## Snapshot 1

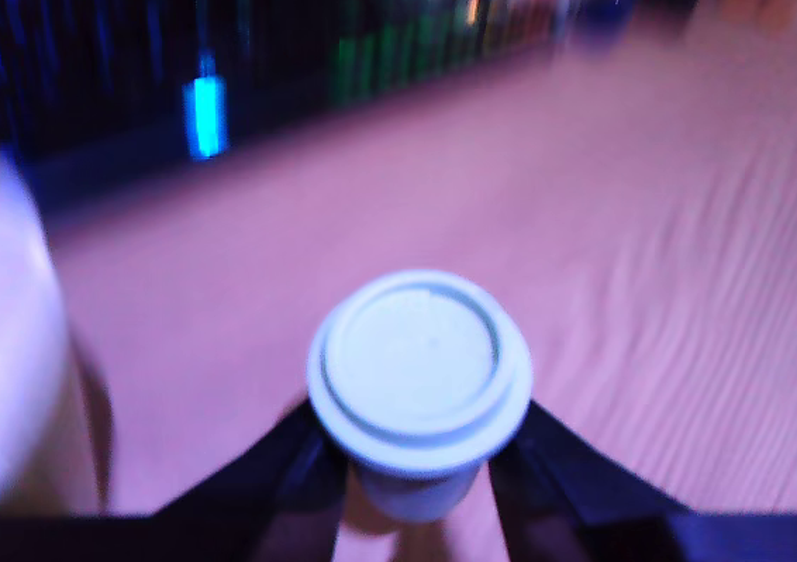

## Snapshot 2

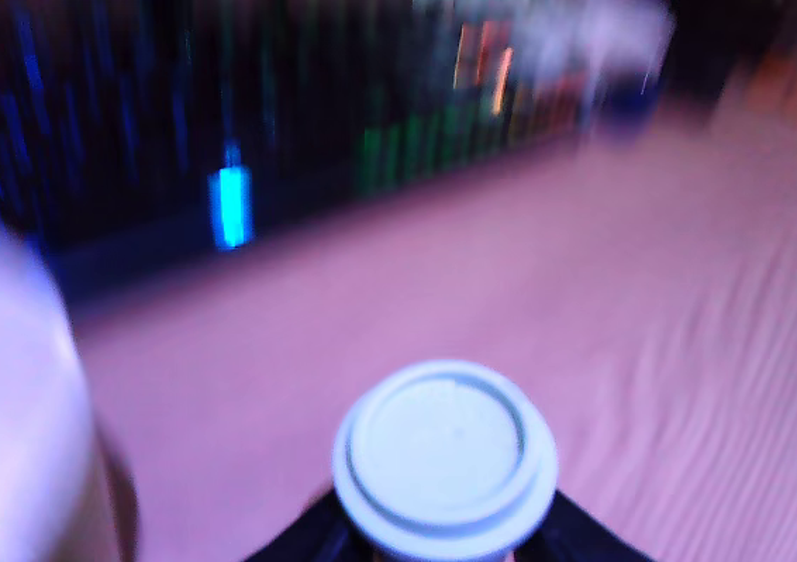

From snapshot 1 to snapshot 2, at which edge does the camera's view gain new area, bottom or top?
Top

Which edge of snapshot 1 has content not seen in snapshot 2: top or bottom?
Bottom

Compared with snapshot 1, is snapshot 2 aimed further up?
Yes

